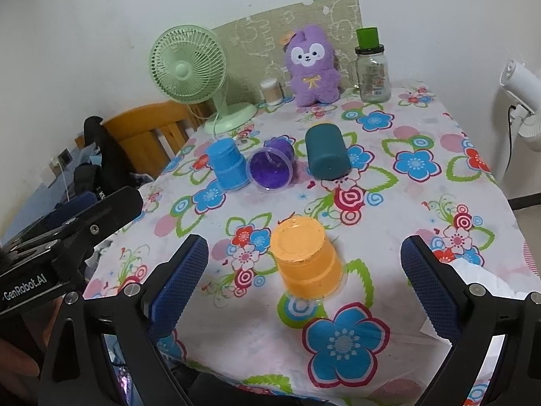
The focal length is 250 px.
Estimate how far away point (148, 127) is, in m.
0.856
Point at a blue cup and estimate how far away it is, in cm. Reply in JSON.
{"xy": [227, 164], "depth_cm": 40.7}
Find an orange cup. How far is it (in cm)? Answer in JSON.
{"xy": [308, 260], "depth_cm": 20.5}
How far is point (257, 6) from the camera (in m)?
0.594
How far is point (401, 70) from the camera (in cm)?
65.6
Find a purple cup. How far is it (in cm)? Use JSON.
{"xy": [271, 170], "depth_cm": 44.2}
